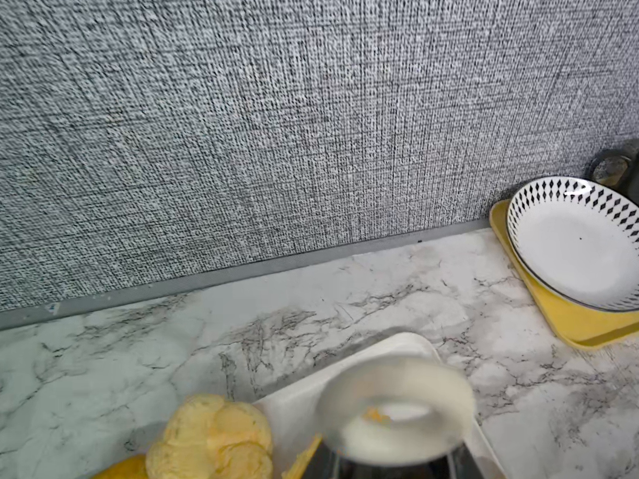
Prompt: I'm trying to tell which is farther from the camera, the surface at 14,342 or the surface at 243,478. Reply in plain English.
Response: The surface at 14,342 is farther.

Prompt: How far back from the lens is the surface at 466,229? A rough figure will do. Reply in plain English.
Response: I'd say 46 centimetres.

Prompt: What's the z-distance of the surface at 99,386 from the camera? A rough figure will do. Reply in plain English.
Response: About 39 centimetres from the camera.

Prompt: Checking: how far is the surface at 572,2 from my camera right now? A rough figure will do. Reply in plain English.
Response: The camera is 32 centimetres from the surface at 572,2.

Prompt: please estimate depth for the surface at 410,351
A rough figure will do. Reply in plain English.
Response: The camera is 37 centimetres from the surface at 410,351.

Prompt: I want to know how far the surface at 460,101 is from the camera. A rough figure will do. Reply in plain English.
Response: Close to 38 centimetres.

